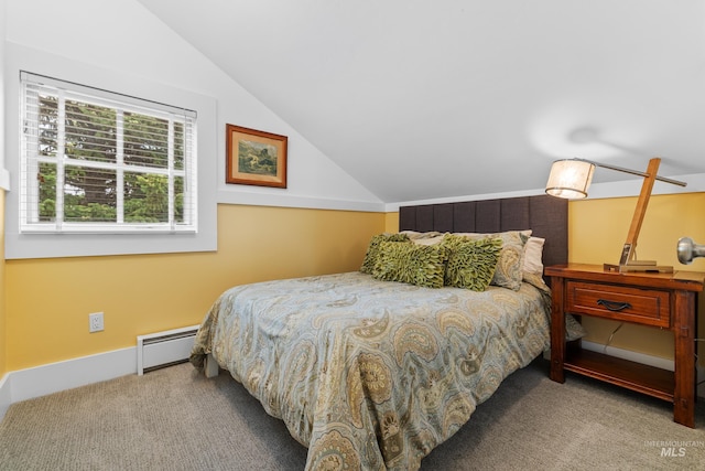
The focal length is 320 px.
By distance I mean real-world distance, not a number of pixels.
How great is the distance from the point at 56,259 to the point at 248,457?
1638mm

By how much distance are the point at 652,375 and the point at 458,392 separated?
1403 mm

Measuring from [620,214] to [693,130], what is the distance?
2.20ft

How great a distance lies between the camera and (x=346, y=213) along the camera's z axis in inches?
129

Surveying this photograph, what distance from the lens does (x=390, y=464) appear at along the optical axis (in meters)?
1.04

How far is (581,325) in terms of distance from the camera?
2.17m

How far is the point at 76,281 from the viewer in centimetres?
194

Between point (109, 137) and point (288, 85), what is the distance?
1248 mm

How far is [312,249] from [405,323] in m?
1.84

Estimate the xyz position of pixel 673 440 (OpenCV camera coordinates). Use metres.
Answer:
(1.45, 0.93, 1.43)

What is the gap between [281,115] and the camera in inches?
108

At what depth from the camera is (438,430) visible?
1.22 meters

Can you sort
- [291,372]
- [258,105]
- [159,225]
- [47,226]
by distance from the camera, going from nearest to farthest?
[291,372] → [47,226] → [159,225] → [258,105]

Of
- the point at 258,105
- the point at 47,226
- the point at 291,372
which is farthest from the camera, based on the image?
the point at 258,105

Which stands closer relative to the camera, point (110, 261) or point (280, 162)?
point (110, 261)

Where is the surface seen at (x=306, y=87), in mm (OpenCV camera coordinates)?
(-339, -1095, 2348)

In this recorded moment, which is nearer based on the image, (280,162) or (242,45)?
(242,45)

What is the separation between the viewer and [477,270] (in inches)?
76.9

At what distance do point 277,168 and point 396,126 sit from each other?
1.08 meters

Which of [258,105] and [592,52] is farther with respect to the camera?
[258,105]

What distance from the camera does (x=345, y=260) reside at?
3281mm

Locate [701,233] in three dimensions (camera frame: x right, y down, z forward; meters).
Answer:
(2.04, -0.01, 1.85)

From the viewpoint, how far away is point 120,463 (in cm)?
129
